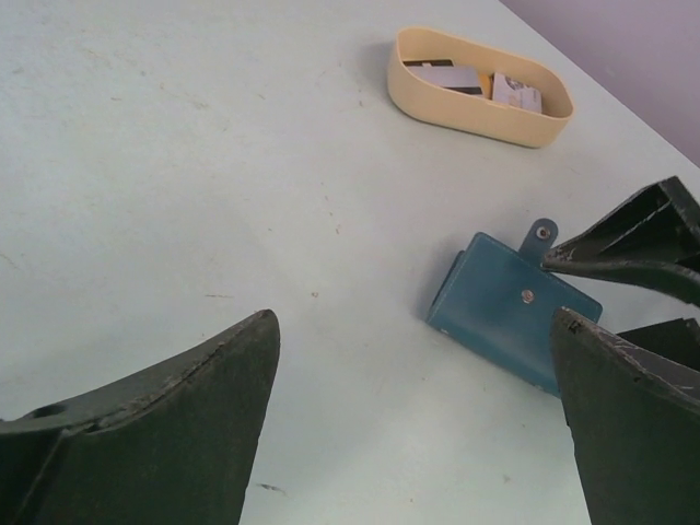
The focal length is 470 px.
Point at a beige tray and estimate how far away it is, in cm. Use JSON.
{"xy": [441, 106], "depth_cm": 42.7}
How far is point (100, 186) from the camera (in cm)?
29.6
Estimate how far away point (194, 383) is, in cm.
9.3
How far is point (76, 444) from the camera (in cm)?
6.1
